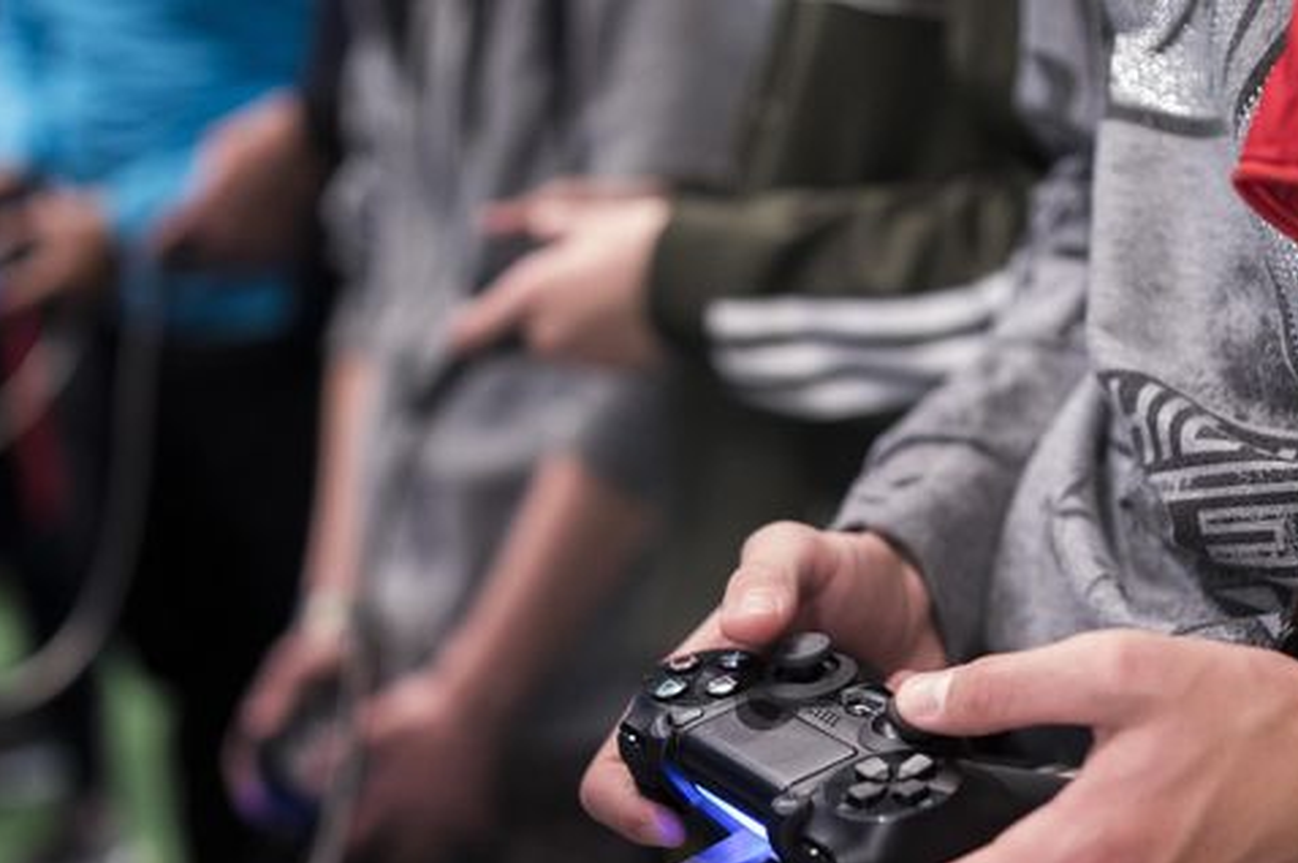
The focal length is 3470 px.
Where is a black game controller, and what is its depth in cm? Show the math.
Pixel: (821, 769)
Endpoints: (631, 709), (1011, 823)
Size in the image = sqrt((1011 - 631)**2 + (823 - 709)**2) = 397 px
Real size ~ 13.0 cm
Distance from the camera = focal length * real size / size in the image = 3470 * 13.0 / 397 = 113.6 cm
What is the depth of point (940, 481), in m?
1.337
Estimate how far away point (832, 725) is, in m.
1.153
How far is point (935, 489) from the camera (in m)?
1.333
